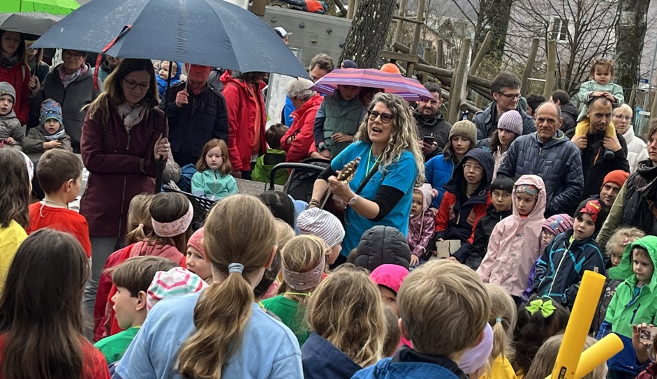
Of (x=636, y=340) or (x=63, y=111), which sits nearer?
(x=636, y=340)

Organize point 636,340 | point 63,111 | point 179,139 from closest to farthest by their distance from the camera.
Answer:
point 636,340
point 179,139
point 63,111

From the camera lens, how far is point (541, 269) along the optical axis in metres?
7.17

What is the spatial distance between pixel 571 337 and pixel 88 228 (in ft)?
14.1

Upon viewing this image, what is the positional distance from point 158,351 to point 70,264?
1.31ft

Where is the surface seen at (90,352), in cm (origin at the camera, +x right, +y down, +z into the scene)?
(-76, 52, 295)

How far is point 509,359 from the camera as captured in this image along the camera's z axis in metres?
5.13

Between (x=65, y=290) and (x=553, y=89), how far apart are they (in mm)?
13841

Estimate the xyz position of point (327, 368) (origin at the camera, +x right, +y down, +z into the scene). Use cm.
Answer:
(-1, 67, 344)

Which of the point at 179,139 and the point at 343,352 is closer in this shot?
the point at 343,352

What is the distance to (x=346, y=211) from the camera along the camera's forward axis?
5.95 m

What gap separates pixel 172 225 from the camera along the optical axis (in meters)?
5.18

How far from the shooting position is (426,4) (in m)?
37.7

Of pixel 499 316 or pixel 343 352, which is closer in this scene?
pixel 343 352

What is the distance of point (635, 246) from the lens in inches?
257

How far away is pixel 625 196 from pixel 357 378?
4.96 m

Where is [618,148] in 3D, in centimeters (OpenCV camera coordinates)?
(264, -37, 841)

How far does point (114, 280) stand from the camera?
405cm

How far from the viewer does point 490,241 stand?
7.61 metres

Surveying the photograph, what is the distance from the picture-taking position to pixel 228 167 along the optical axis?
7.75 m

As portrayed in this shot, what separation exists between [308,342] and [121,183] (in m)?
3.35

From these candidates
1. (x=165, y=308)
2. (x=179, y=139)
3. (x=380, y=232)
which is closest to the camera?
(x=165, y=308)

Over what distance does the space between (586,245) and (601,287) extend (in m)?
4.99
